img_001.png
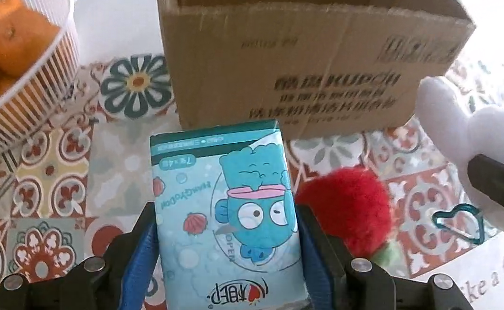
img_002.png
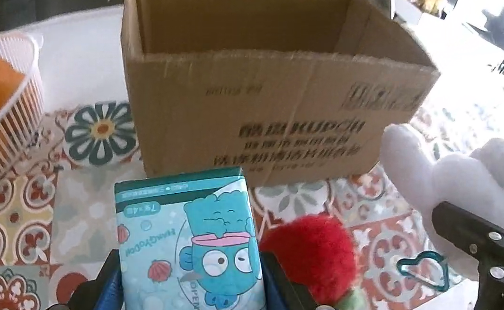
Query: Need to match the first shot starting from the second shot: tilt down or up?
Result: down
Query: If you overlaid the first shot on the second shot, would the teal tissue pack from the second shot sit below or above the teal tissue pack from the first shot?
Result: below
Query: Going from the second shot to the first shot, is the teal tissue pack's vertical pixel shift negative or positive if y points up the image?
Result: positive
